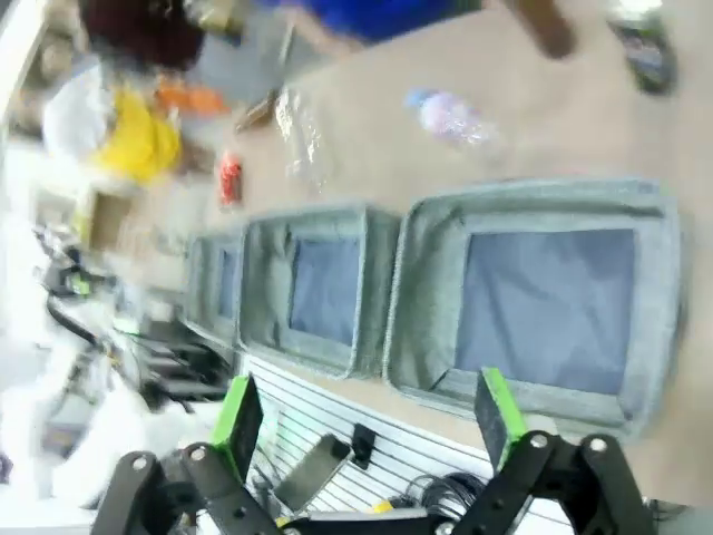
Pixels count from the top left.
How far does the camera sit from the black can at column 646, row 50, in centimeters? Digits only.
26.1

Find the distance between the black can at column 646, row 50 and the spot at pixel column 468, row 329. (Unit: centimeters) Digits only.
35.6

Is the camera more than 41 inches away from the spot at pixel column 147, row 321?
yes

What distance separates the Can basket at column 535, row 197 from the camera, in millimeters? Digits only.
349

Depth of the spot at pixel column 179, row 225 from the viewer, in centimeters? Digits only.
233.9

